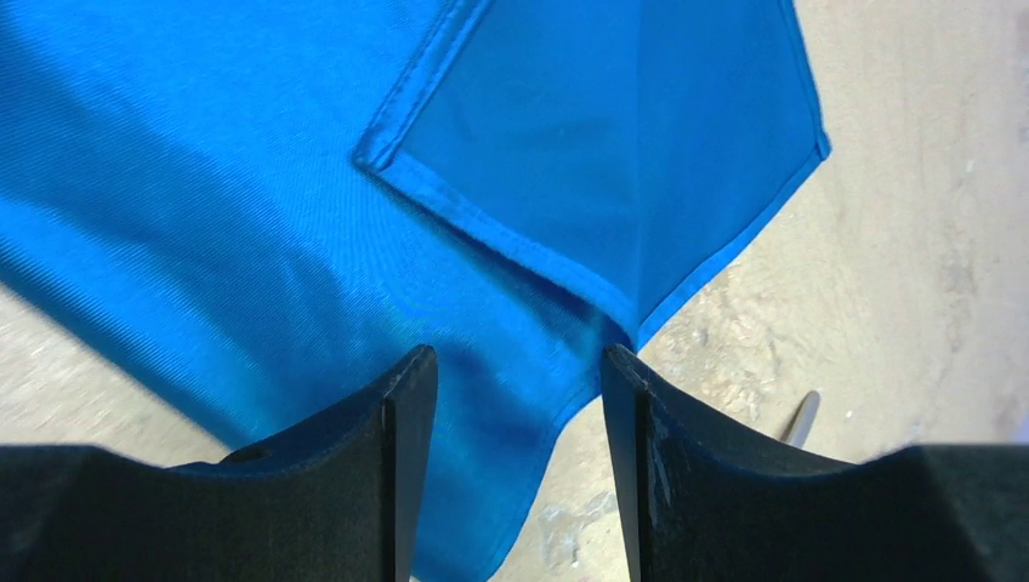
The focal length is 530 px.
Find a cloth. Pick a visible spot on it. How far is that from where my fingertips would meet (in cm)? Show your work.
Where the fingertips would meet: at (518, 353), depth ≈ 15.0 cm
Cloth: at (323, 182), depth ≈ 13.7 cm
Ahead = object depth - fingertip depth = 13.7 - 15.0 = -1.3 cm
Right of the fingertips ≈ -5.1 cm
Down from the fingertips ≈ -4.6 cm
Straight-line distance = sqrt(ahead^2 + right^2 + down^2) = sqrt((-1.3)^2 + (-5.1)^2 + (-4.6)^2) = 7.0 cm
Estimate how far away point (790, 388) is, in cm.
26.5
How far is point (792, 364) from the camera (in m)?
0.261
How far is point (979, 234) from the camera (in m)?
0.333
